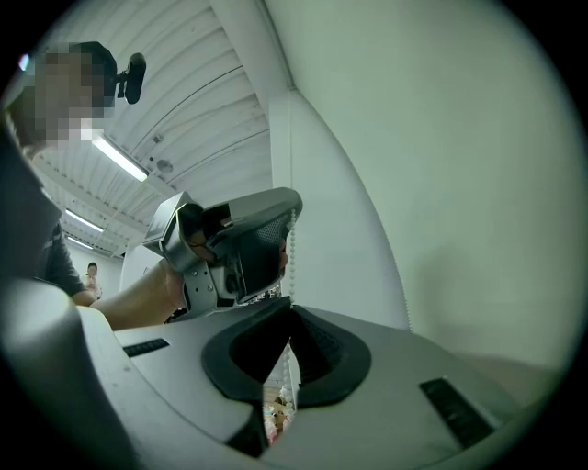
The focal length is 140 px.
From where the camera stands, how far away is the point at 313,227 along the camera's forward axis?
29.7cm

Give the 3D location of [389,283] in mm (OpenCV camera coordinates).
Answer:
(179, 89, 211)

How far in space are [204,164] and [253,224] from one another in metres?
1.957

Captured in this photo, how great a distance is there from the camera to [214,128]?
1.138m

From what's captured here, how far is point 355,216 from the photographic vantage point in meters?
0.278

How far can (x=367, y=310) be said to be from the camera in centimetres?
20.6

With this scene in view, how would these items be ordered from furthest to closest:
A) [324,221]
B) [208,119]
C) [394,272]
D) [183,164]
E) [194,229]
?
[183,164]
[208,119]
[324,221]
[394,272]
[194,229]

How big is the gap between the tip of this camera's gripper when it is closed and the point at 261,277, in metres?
0.055

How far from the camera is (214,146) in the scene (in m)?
1.324

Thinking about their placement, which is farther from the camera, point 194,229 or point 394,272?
point 394,272

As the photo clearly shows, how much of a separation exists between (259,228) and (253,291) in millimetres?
73

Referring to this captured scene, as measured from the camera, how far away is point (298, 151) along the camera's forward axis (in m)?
0.410

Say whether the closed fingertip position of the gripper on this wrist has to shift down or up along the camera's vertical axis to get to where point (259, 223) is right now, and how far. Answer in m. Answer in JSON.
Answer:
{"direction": "up", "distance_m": 0.064}

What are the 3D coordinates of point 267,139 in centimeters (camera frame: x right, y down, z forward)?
(-25.1, -107.0, 138.9)

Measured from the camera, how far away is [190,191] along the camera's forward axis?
188.3 cm

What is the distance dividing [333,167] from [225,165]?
1.734 m

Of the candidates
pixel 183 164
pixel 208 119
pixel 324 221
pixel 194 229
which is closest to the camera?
pixel 194 229

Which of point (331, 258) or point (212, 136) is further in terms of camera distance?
point (212, 136)

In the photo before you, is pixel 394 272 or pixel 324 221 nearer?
pixel 394 272

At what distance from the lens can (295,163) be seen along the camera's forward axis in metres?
0.390

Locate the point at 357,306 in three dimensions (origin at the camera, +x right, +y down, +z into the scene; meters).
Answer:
(0.120, 0.128, 0.214)

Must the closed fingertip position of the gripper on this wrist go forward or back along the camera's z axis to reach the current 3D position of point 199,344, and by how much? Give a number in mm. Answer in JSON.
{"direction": "back", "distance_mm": 63}

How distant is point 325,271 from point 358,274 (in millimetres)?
62

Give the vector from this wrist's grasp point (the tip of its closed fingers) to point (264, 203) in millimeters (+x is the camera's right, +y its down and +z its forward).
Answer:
(-19, -84, 29)

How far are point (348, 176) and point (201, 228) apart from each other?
33.6 cm

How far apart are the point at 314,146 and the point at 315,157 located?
0.193 feet

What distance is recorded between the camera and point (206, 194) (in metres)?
2.008
